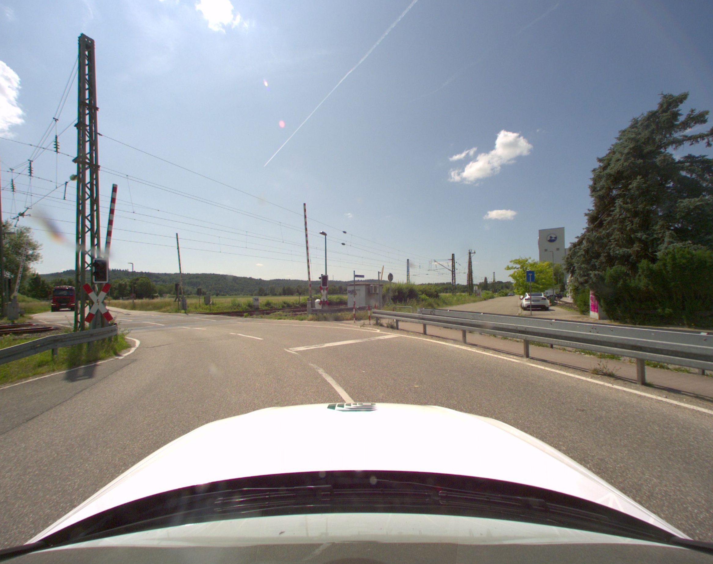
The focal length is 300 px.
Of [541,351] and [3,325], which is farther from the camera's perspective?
[3,325]

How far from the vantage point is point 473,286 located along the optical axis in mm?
68745

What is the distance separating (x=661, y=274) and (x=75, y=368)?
18.6 m

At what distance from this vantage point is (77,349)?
7.48 m

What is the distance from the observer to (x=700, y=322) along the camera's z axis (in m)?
10.8

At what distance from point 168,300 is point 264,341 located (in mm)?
32603

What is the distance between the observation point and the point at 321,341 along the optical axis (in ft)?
31.1

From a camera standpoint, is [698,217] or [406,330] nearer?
[406,330]

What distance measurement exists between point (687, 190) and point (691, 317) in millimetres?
6699

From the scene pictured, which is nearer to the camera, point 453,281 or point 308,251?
point 308,251

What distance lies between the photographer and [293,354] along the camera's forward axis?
734cm

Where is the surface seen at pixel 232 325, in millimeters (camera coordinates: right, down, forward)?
(-7024, 2430, 16335)

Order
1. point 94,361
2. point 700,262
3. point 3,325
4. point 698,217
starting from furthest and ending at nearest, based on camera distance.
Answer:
point 3,325 → point 698,217 → point 700,262 → point 94,361

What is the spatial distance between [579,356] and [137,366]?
9.94 meters

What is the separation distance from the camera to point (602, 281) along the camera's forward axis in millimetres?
13255

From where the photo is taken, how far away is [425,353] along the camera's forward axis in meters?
7.33

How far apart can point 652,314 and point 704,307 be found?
1347mm

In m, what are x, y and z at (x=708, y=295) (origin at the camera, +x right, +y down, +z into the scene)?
(12.42, 0.50, 10.88)

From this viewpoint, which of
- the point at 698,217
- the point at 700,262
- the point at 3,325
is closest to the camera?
the point at 700,262

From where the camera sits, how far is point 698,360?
13.3 ft

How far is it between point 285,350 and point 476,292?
62395 millimetres

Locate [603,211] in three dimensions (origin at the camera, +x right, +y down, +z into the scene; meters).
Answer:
(13.38, -3.78, 16.67)

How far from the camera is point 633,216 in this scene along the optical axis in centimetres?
1473
